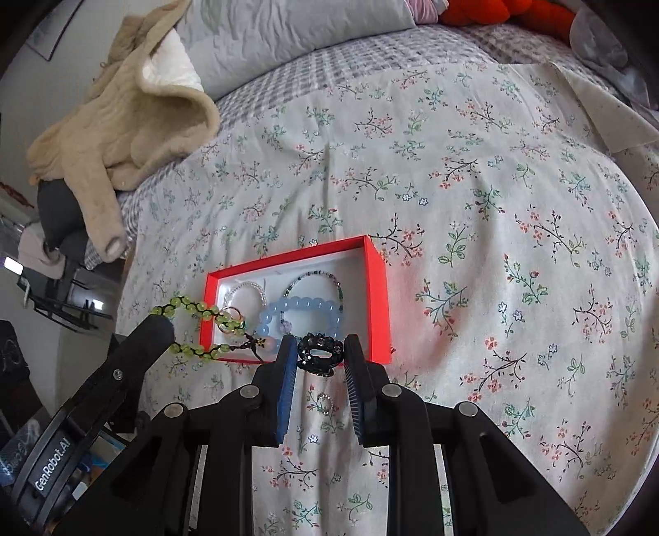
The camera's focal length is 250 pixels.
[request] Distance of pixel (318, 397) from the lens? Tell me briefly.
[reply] Somewhere near 22.2 centimeters.
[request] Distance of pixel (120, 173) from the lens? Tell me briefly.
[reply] Somewhere near 69.6 centimeters.
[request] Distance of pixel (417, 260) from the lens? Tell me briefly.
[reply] Somewhere near 21.8 centimeters.
